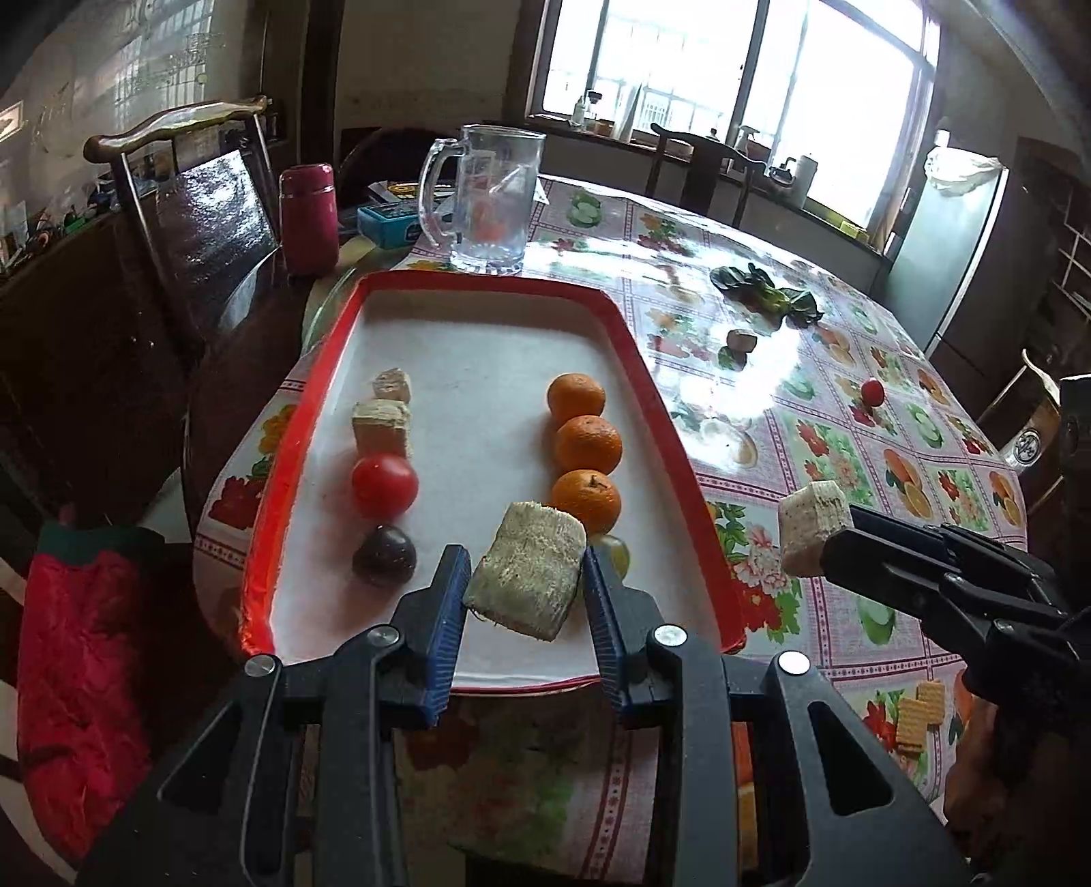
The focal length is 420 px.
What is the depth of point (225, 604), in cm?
16.5
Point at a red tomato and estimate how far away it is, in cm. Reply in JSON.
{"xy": [384, 482], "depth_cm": 18.1}
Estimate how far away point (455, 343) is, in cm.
30.3
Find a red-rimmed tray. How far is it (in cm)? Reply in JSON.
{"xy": [483, 346], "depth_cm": 30.5}
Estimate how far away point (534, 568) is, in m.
0.11
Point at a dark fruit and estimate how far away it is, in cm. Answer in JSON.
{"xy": [384, 561], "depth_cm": 15.9}
